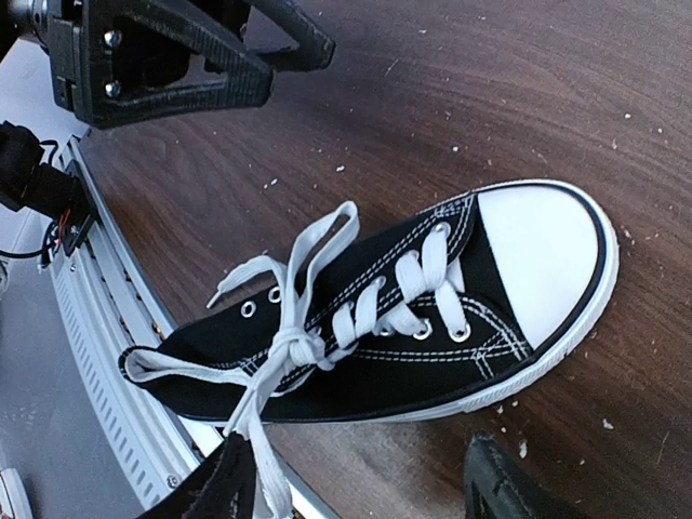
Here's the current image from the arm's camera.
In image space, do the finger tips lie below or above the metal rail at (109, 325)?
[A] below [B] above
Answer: A
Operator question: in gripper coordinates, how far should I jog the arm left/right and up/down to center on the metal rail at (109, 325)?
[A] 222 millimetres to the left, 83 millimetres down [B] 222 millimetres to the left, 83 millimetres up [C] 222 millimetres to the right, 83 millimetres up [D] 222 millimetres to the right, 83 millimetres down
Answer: A
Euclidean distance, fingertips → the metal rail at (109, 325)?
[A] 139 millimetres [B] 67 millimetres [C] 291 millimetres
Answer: C
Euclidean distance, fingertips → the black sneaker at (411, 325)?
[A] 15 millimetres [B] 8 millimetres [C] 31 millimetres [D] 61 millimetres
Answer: D
